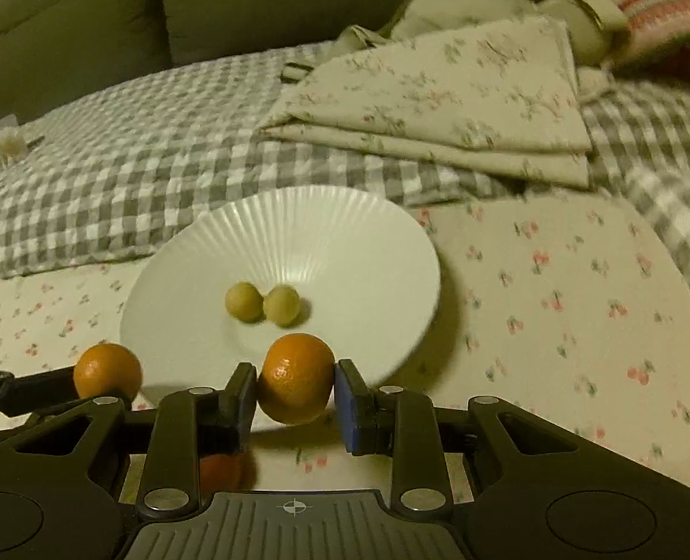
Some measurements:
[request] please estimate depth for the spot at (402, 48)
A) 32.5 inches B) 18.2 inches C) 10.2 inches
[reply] B
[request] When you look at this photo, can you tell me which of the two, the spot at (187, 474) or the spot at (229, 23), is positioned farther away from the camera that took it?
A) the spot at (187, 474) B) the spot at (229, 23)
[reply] B
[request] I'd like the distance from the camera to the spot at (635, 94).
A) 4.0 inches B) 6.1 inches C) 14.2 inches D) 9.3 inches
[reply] C
